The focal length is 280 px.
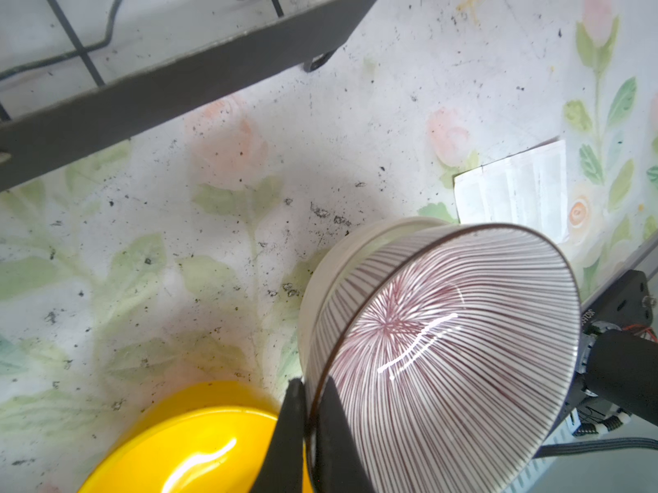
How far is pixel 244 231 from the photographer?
16.6 cm

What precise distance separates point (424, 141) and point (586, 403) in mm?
331

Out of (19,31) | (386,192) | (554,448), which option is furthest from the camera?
(554,448)

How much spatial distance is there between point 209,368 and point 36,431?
3.49 inches

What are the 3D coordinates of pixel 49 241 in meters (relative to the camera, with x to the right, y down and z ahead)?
(-0.141, -0.002, 0.131)

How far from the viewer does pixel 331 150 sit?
0.179 meters

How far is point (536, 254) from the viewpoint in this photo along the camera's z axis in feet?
0.376

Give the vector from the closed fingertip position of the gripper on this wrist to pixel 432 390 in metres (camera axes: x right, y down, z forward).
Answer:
(0.057, 0.018, 0.046)

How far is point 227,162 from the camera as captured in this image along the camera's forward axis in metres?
0.157

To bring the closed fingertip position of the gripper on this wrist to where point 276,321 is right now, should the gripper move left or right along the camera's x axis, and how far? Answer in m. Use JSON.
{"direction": "left", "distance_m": 0.028}

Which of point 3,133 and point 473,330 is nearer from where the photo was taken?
point 3,133

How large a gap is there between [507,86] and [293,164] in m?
0.185

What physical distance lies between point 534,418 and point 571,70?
0.270m

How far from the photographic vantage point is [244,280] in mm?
170

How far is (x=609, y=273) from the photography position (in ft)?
1.011

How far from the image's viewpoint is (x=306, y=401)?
83 millimetres

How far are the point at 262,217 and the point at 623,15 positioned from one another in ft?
1.201

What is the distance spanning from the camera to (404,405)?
14.0 cm

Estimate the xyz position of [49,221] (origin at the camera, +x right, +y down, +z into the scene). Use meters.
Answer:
(-0.140, -0.012, 0.130)

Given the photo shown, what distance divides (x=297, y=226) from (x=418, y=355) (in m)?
0.097

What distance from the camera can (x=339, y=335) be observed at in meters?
0.078

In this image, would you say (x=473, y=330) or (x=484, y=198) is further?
(x=484, y=198)

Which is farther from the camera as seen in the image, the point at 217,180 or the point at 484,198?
the point at 484,198

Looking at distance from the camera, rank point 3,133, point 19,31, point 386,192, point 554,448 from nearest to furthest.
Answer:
1. point 3,133
2. point 19,31
3. point 386,192
4. point 554,448

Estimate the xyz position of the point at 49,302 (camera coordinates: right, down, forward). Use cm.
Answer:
(-14.4, 2.7, 13.5)

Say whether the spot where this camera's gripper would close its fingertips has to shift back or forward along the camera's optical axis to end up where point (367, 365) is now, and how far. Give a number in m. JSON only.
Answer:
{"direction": "forward", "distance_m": 0.043}

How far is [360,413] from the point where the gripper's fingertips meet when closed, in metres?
0.048
